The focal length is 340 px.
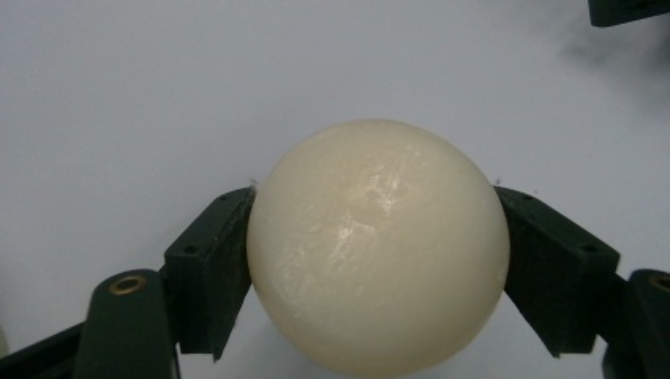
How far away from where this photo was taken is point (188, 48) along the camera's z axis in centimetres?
23.7

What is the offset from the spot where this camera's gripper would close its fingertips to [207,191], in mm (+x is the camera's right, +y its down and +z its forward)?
(-77, -6, 69)

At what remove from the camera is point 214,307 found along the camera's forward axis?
7.0 cm

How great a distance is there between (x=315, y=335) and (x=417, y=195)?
0.120 feet

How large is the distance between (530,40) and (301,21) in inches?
6.50

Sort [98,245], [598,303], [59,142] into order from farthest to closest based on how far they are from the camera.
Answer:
1. [59,142]
2. [98,245]
3. [598,303]

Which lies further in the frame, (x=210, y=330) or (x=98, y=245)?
(x=98, y=245)

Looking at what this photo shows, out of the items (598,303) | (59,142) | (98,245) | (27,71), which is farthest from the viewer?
(27,71)

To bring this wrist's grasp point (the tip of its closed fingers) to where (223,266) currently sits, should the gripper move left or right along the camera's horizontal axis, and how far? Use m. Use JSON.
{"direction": "left", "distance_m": 0.034}

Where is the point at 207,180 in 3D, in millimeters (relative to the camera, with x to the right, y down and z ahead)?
(-69, -5, 186)

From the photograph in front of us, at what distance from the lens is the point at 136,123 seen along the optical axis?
0.20 meters

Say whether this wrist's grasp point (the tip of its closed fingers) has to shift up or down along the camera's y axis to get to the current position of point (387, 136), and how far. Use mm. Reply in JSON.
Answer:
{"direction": "up", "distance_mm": 21}

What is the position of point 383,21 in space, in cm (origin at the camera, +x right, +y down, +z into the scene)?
(3.5, -12.4, 25.1)

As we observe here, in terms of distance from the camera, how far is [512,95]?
0.710 feet

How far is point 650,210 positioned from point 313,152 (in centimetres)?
19.4

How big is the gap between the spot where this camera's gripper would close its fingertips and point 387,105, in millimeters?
118

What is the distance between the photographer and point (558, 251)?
71mm

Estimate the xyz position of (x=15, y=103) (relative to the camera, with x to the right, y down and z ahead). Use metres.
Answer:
(-0.201, -0.054, 0.214)

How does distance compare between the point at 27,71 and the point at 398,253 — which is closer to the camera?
the point at 398,253

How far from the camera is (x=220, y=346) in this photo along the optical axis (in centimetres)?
7.3

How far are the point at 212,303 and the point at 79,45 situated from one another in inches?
10.34

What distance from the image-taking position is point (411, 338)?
6.8 cm

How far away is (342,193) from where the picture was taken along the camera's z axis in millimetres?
77

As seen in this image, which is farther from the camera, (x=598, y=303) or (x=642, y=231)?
(x=642, y=231)

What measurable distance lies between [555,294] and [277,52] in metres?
0.22

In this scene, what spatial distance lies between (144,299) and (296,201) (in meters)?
0.04

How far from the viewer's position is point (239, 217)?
83mm
